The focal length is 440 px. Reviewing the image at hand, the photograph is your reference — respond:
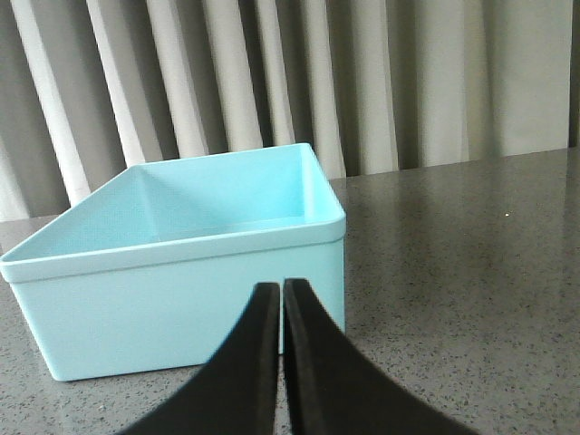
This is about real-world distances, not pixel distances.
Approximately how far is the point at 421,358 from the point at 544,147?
0.622 m

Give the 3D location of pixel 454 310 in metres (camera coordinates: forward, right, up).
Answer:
(0.357, 0.131, -0.090)

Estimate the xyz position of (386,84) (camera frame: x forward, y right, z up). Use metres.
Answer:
(0.736, 0.158, 0.186)

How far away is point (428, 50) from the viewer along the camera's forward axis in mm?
725

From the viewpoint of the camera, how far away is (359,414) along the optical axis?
6.2 centimetres

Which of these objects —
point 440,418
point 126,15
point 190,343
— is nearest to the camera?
point 440,418

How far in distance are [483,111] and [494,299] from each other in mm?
508

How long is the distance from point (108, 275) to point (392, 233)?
332 millimetres

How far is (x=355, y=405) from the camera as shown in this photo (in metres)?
0.064

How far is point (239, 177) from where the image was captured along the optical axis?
0.591m

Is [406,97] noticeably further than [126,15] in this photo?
Yes

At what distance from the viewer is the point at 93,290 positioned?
299mm

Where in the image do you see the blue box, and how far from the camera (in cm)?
[181, 262], 29.4 cm

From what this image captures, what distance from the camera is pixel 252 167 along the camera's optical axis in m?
0.588

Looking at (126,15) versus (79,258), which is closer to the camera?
(79,258)

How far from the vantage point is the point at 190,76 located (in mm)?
724

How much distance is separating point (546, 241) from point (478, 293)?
0.127m

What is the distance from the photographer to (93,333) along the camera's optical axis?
311 millimetres
